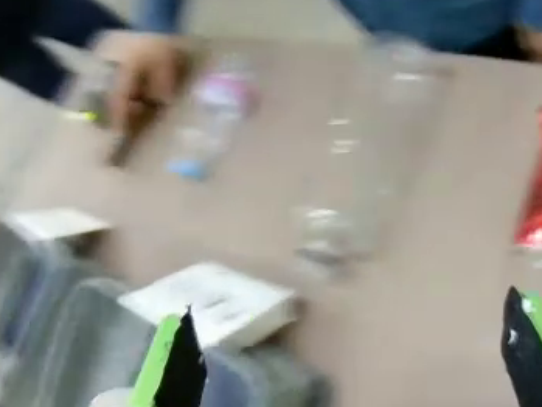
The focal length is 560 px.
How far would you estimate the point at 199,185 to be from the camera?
2.260 feet

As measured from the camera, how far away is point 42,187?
3.088 ft

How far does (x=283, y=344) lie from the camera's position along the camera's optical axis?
0.533 metres

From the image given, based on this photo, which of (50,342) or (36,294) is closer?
(50,342)

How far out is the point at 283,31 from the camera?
215.8 cm

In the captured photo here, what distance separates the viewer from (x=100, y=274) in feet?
2.284

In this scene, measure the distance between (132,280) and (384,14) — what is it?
1.484 feet

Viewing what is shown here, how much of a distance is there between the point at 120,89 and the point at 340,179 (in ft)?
1.327

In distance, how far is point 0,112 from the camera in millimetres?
2598

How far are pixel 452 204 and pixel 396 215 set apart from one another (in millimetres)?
55

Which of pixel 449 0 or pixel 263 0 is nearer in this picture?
pixel 449 0

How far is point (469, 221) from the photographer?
0.467 m

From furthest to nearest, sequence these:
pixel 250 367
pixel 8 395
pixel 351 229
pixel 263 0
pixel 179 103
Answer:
pixel 263 0, pixel 179 103, pixel 8 395, pixel 351 229, pixel 250 367

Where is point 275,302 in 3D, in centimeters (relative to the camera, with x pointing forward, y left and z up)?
(49.9, -0.3, -8.7)

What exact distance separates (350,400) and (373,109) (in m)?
0.291

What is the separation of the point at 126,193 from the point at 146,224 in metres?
0.077

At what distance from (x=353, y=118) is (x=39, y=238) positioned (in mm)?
428

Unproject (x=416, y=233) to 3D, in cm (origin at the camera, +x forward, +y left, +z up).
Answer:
(49.4, -13.0, -2.8)

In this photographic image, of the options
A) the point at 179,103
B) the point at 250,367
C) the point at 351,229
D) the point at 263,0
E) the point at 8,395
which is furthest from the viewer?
the point at 263,0

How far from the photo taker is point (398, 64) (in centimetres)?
57.7

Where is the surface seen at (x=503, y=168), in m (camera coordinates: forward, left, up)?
(0.465, -0.203, 0.030)

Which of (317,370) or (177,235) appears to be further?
(177,235)

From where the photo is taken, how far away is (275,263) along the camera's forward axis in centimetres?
57.6
